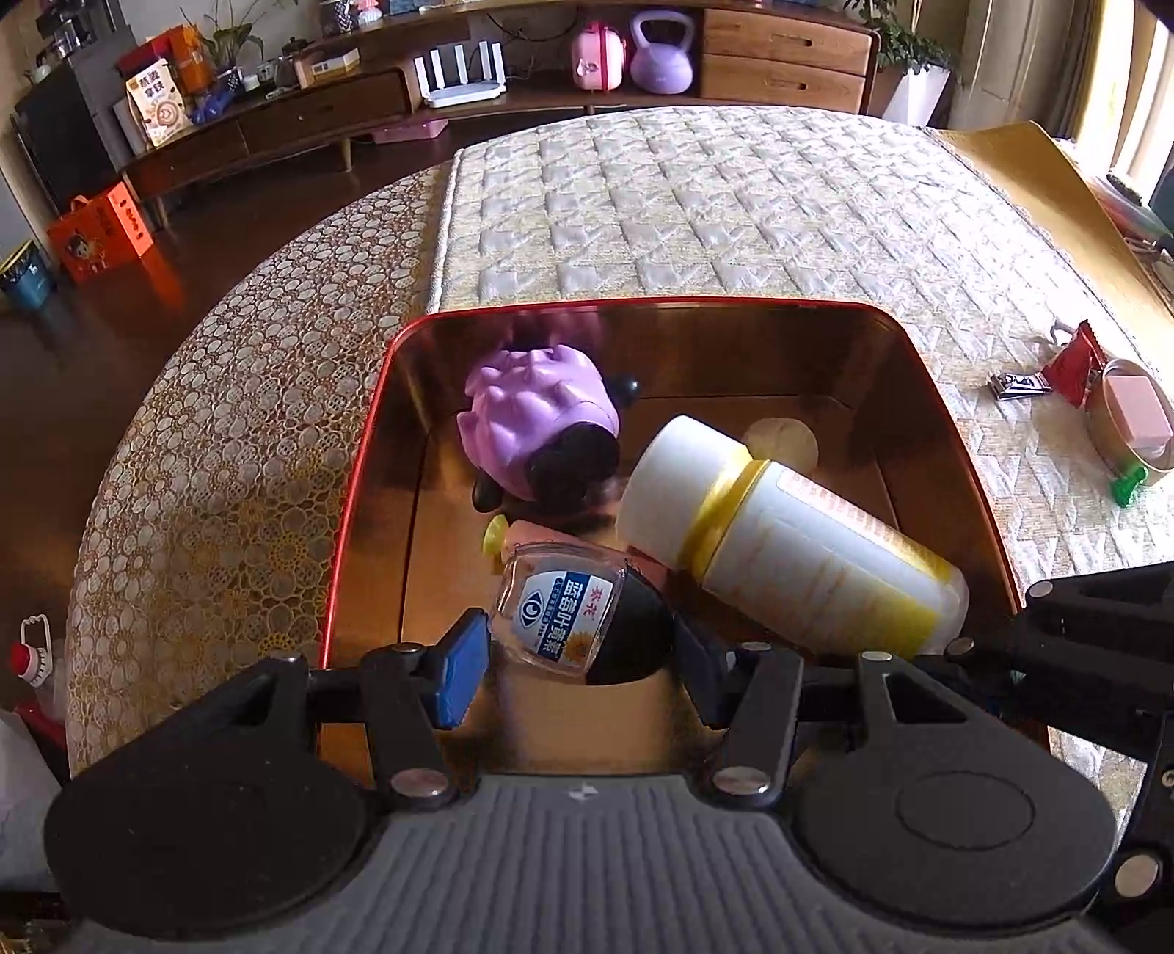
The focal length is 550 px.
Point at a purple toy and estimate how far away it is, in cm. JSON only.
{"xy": [540, 432], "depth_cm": 16.7}
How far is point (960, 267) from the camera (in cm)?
28.8
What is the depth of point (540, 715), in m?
0.16
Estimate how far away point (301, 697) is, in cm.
7.5
